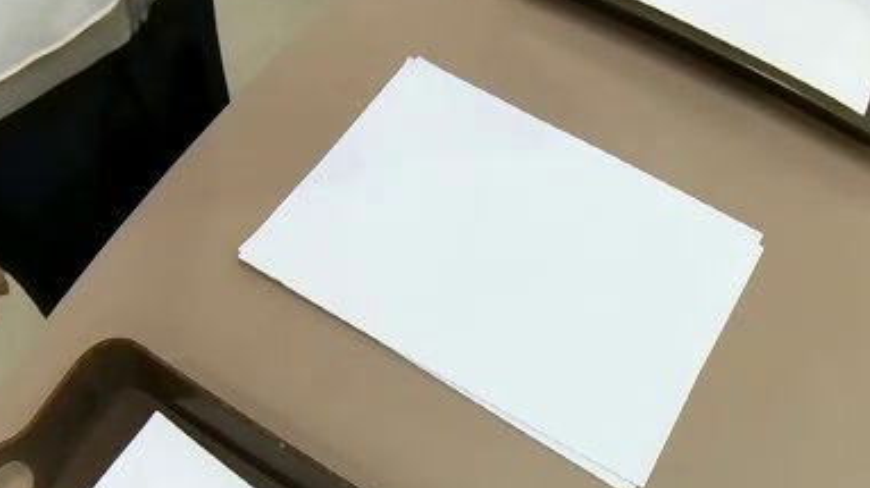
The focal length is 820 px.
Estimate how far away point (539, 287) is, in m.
0.532
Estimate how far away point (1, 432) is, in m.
0.449
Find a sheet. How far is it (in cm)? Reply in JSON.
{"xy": [544, 275], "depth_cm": 53.5}
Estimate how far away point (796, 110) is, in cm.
62.7
